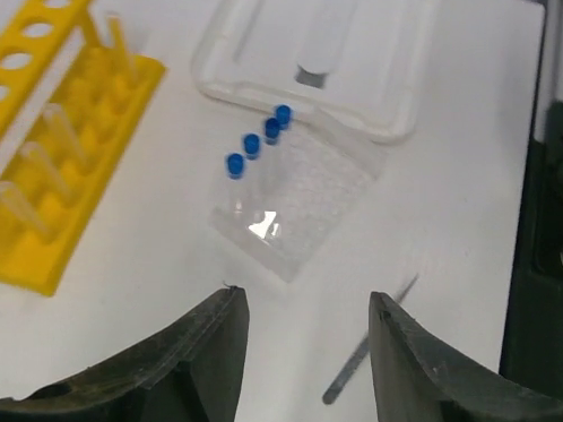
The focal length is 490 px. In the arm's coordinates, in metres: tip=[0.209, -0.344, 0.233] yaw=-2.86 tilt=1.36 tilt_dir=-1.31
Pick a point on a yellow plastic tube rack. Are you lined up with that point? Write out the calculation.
Yellow plastic tube rack: pixel (16, 243)
Going straight down, the gripper lands at: (281, 407)
Error right in the picture ≈ -0.203 m
Error up in the picture ≈ 0.108 m
Picture right, in the arm's axes = (cos(yaw), sin(yaw)) = (cos(-2.86), sin(-2.86)) = (-0.961, -0.278)
Picture up, in the arm's axes = (-sin(yaw), cos(yaw)) = (0.278, -0.961)
Move = error right × picture right + error up × picture up = -0.203 × (-0.961, -0.278) + 0.108 × (0.278, -0.961) = (0.225, -0.047) m
Target = tip + move = (0.209, -0.344) + (0.225, -0.047) = (0.434, -0.391) m
Distance to move = √(0.225² + (-0.047)²) = 0.230 m
Lined up (within 0.02 m)? 0.230 ≥ 0.02, so no
